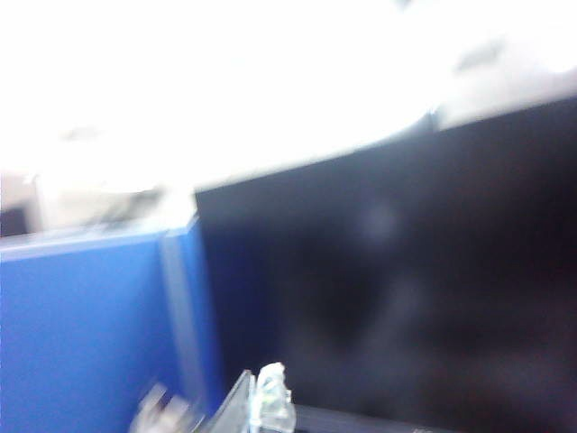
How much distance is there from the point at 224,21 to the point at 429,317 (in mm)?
2552

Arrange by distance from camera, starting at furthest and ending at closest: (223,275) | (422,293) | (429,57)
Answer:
(429,57) → (223,275) → (422,293)

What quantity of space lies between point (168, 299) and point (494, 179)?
69.0 cm

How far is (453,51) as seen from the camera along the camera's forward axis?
2355 millimetres

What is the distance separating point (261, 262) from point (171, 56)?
2.562m

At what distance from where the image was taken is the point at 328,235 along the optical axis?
504 millimetres

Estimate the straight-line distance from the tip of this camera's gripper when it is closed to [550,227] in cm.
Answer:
37.0

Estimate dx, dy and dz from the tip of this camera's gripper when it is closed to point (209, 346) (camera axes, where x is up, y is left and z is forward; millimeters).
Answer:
(-256, 178, 818)

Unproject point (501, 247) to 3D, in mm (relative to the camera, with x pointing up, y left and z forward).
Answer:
(-31, -201, 399)

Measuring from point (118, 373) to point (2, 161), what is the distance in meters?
2.345

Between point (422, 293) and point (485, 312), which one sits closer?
point (485, 312)

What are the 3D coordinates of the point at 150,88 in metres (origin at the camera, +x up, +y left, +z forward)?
(0.864, 0.984, 2.820)

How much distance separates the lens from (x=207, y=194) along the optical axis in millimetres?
613

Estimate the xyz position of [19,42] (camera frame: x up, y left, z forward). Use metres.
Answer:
(0.993, 1.582, 2.359)

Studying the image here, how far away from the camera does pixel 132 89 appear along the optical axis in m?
2.847

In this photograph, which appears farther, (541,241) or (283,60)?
(283,60)

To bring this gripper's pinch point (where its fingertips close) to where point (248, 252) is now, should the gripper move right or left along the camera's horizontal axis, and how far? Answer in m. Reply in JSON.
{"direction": "left", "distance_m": 0.056}

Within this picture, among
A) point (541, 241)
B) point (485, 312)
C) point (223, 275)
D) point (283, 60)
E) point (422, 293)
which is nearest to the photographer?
point (541, 241)

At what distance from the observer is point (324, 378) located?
21.49 inches

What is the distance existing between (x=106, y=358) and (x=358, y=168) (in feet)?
1.904

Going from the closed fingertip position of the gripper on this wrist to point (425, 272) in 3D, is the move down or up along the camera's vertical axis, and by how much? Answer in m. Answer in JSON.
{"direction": "down", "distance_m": 0.025}

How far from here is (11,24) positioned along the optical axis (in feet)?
7.466

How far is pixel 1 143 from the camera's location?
254.0 cm

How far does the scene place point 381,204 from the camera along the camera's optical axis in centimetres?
45.9

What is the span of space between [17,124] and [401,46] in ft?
7.897

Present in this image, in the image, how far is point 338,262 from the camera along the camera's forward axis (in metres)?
0.503

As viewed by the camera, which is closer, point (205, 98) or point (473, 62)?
point (473, 62)
